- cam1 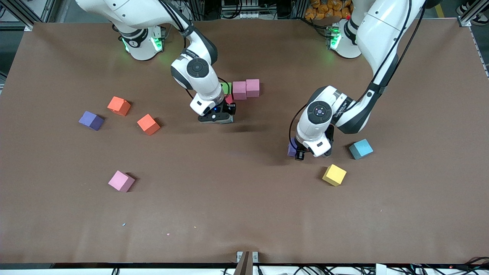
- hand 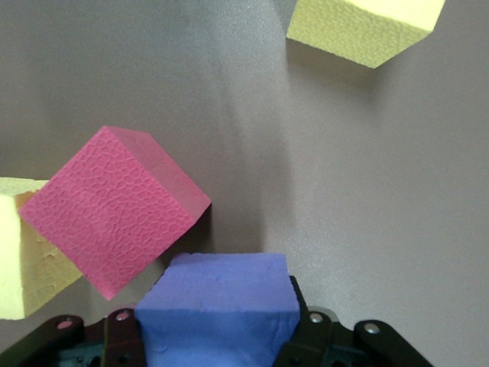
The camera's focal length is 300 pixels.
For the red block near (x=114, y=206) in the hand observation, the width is 7.6 centimeters.
